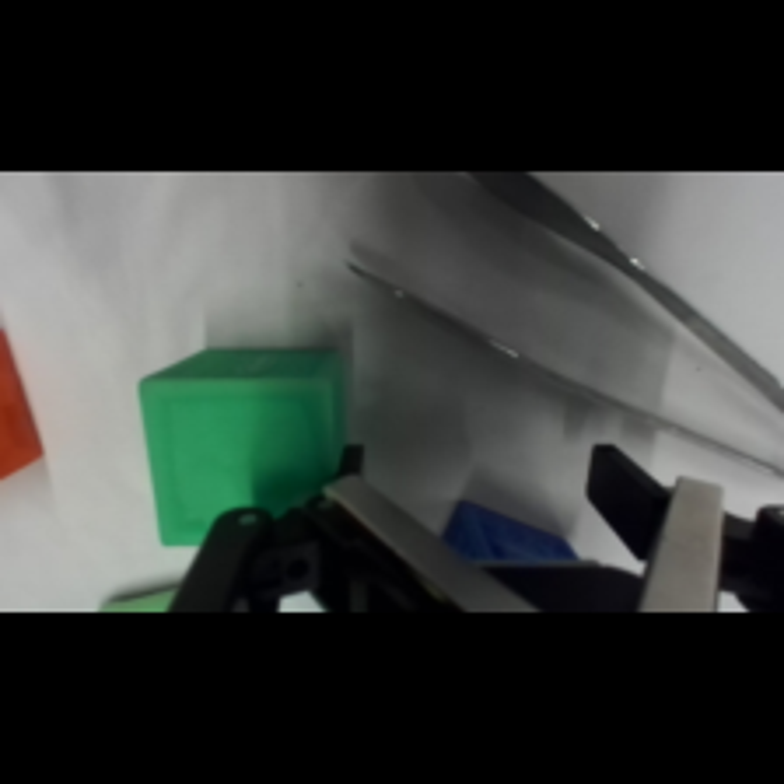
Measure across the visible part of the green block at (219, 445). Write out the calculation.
True size ≈ 5.5 cm
Edges: (152, 455), (339, 428)
Apparent size = sqrt((339 - 152)^2 + (455 - 428)^2) = 189 px
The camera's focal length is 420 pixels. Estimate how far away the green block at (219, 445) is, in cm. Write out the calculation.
Distance from the camera = focal length * true size / apparent size = 420 * 5.5 / 189 = 12.2 cm
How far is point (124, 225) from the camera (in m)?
0.16
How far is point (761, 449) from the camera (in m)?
0.19
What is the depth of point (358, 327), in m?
0.17
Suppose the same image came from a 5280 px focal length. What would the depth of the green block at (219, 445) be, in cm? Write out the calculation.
Distance from the camera = focal length * true size / apparent size = 5280 * 5.5 / 189 = 153.7 cm
